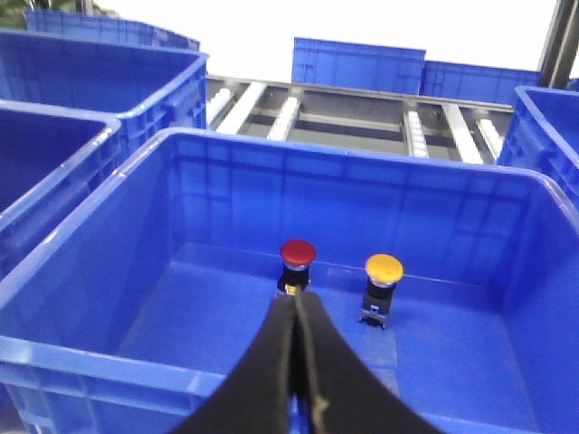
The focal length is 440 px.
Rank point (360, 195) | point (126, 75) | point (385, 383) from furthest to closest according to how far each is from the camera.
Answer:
point (126, 75), point (360, 195), point (385, 383)

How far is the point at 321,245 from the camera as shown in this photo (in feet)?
1.854

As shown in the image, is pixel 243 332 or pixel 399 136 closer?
pixel 243 332

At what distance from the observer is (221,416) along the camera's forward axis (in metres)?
0.066

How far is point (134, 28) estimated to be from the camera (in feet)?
5.013

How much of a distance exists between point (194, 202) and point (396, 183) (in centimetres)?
24.8

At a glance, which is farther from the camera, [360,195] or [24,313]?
[360,195]

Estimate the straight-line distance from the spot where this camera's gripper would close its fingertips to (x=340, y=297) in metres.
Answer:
0.429

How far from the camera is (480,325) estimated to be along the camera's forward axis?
51.0 cm

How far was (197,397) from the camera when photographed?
24.3cm

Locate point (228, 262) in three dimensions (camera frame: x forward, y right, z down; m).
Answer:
(0.570, -0.074, 0.072)

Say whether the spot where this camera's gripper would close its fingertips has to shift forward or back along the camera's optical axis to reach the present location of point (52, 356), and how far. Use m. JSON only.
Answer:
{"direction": "forward", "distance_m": 0.136}

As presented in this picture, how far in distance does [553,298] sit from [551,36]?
172.3 cm

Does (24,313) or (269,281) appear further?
(269,281)

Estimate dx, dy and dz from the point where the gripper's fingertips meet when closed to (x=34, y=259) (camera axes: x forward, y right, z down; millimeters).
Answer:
(202, -181, 5)

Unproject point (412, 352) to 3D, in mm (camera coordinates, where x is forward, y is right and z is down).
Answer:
(476, 133, 155)

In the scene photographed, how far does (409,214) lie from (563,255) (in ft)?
0.527

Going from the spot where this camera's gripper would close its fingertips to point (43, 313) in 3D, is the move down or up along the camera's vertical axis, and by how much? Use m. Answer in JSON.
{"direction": "down", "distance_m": 0.045}

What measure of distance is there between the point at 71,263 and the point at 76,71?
0.626m

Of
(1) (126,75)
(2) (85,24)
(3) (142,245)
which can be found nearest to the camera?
(3) (142,245)

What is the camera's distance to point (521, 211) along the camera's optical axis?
49.5 cm

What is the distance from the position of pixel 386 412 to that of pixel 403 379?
0.423 m

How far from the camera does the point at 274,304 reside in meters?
0.106

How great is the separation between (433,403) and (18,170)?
560 mm

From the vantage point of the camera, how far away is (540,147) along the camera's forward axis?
23.65 inches

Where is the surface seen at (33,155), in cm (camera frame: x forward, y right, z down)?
(56.4, -31.8, -6.4)

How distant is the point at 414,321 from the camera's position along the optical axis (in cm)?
51.0
